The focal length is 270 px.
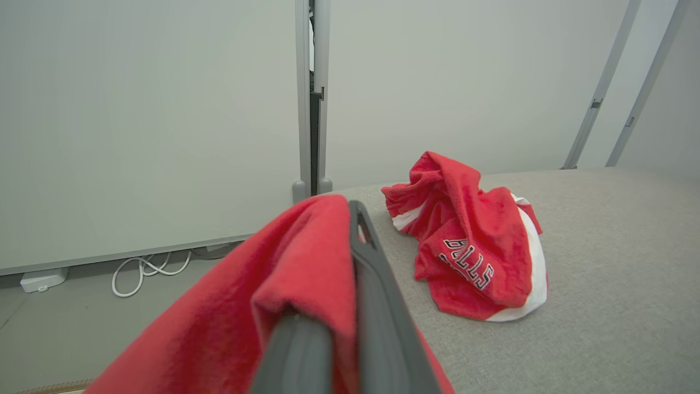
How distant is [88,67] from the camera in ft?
1.669

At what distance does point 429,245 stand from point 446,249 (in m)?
0.021

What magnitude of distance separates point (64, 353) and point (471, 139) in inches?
47.78

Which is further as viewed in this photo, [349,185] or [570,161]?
[570,161]

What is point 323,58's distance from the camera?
2.112ft

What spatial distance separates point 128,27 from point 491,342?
0.773 m

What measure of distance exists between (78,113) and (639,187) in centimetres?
119.8

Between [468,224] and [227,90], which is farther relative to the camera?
[227,90]

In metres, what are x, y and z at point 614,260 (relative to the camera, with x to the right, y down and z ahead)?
(0.338, 0.082, 0.321)

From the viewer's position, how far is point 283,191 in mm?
779

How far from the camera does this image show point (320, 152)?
75.7 cm

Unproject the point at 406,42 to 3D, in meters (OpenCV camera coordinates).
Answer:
(0.151, -0.394, 0.680)

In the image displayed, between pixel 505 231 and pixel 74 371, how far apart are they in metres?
0.819

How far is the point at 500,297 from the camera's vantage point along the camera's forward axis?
22.9 centimetres

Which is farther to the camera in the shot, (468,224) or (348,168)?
(348,168)

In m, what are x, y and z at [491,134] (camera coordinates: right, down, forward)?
(0.500, -0.213, 0.915)

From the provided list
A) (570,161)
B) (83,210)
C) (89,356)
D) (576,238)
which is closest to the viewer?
(576,238)

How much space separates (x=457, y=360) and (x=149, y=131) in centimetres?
72.2

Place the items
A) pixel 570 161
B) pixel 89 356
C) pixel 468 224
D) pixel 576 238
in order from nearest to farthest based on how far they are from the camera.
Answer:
pixel 468 224 → pixel 576 238 → pixel 89 356 → pixel 570 161

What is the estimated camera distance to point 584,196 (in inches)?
18.99

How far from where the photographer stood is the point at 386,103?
0.745 m

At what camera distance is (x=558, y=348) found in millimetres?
219

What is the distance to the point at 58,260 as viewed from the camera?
0.662 meters
